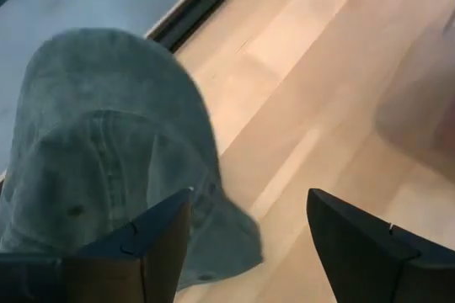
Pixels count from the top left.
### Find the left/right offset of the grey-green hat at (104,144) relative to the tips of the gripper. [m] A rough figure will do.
0.09 metres to the left

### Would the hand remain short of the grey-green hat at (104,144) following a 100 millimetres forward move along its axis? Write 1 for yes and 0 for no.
0

